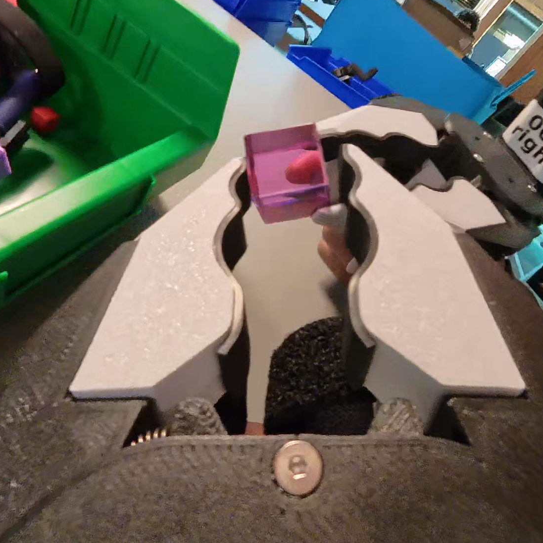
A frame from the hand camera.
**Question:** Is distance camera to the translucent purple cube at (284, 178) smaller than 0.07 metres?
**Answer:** no

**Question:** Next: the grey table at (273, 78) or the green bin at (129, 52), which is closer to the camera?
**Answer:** the green bin

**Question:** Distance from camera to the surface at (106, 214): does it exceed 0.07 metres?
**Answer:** yes

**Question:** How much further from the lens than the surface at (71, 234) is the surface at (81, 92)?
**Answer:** approximately 0.079 metres

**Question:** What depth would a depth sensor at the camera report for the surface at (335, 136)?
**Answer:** approximately 0.147 metres

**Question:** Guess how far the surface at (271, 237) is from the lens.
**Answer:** approximately 0.282 metres

